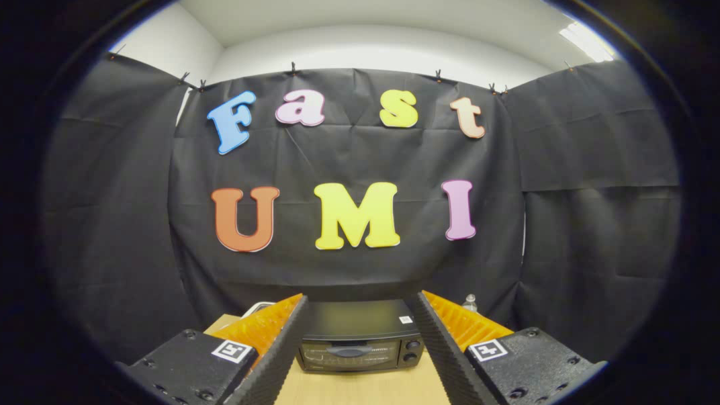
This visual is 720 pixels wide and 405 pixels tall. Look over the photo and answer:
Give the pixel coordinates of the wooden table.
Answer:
(364,396)

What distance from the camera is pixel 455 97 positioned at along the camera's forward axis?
100.5 cm

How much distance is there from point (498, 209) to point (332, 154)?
85.2 centimetres

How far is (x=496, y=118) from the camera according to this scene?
990 mm

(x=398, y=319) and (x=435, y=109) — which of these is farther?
(x=435, y=109)

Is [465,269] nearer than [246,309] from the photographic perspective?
No

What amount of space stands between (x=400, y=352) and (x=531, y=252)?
2.984ft

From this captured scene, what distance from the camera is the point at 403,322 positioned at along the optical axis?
490mm

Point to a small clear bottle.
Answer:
(469, 303)

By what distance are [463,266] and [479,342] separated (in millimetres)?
947

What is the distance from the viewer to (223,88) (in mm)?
848

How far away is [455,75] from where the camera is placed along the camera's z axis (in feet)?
3.366

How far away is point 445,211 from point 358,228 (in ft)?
1.272

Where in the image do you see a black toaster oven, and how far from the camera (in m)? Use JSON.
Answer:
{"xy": [361, 344], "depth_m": 0.409}

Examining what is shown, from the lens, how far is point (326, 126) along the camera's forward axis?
89.3 cm

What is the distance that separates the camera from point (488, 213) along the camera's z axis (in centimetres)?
92.1

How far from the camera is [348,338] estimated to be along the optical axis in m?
0.416

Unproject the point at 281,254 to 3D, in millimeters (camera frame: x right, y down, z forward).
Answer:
(-309, 234, 790)

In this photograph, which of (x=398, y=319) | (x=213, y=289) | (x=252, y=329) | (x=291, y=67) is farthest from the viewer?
(x=291, y=67)

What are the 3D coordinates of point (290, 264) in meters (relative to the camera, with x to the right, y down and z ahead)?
(-0.275, 0.279, 0.788)
